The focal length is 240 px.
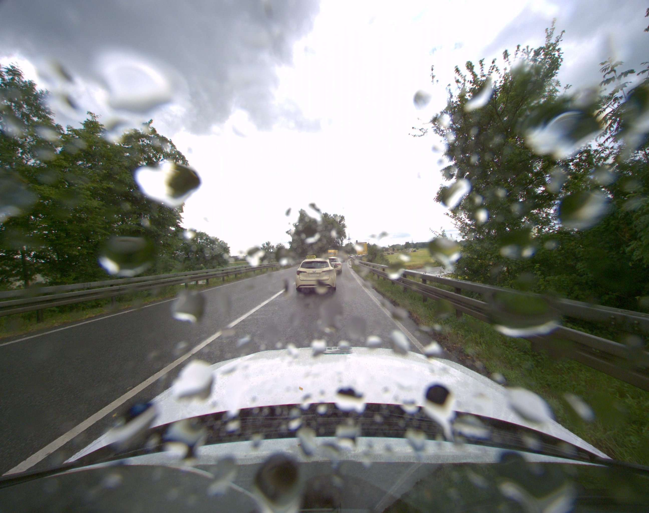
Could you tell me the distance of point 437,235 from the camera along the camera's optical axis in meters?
8.18

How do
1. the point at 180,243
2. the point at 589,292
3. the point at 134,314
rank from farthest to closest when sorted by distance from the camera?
1. the point at 180,243
2. the point at 134,314
3. the point at 589,292

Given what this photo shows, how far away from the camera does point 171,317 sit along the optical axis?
6341 mm

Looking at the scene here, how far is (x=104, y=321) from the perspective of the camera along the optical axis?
6088 millimetres

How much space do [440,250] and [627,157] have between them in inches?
181

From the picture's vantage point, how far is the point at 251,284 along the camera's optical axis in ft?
45.5

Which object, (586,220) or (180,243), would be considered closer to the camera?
(586,220)

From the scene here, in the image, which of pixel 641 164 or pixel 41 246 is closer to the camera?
pixel 641 164

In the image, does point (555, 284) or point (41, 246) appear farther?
point (41, 246)

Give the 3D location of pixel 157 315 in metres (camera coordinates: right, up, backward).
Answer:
(-4.68, -1.63, -6.61)

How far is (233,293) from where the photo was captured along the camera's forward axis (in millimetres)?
10372

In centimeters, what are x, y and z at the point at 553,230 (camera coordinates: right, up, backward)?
(540, 59, -583)

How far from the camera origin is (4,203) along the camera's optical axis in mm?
8966

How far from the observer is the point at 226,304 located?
799 centimetres

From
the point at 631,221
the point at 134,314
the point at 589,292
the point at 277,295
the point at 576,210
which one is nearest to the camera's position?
the point at 631,221

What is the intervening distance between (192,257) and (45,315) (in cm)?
4314

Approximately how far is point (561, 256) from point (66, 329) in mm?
11385

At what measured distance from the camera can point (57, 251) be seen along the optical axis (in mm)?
10105

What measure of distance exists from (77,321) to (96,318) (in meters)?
0.41

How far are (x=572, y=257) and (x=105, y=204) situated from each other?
15.4 m

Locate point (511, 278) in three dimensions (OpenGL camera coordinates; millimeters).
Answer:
(4689, -590, -6232)

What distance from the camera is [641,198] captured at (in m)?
3.40

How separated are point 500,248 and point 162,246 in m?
15.8
